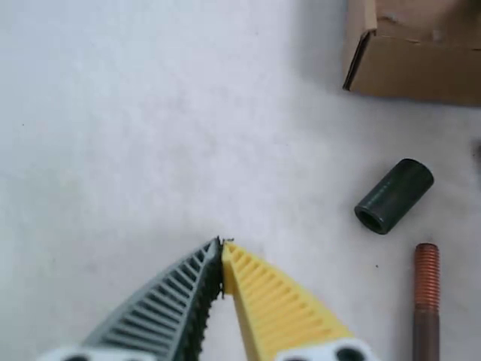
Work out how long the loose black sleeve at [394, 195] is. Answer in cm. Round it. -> 4
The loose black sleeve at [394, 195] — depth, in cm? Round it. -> 15
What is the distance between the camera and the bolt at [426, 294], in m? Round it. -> 0.14
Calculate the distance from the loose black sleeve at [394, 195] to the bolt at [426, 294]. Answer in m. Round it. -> 0.04
